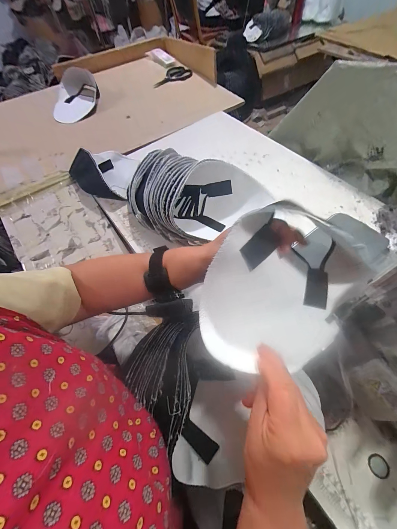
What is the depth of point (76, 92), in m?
0.743
